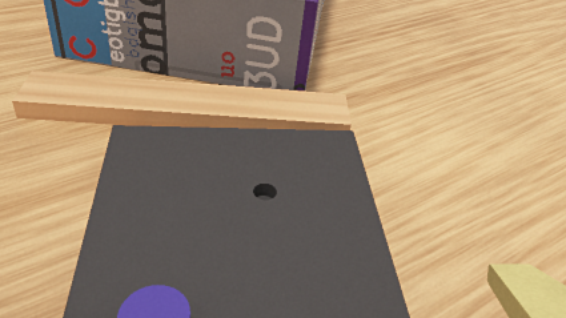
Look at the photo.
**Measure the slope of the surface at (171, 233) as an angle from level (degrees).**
around 0°

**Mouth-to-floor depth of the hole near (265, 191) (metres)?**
around 0.005 m

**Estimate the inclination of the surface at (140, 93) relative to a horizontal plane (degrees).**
around 0°

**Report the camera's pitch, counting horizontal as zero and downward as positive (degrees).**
around 41°

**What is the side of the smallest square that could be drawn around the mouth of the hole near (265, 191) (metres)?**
around 0.006 m

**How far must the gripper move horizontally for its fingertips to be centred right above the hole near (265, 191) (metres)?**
around 0.042 m

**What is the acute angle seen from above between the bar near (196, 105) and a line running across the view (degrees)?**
around 1°

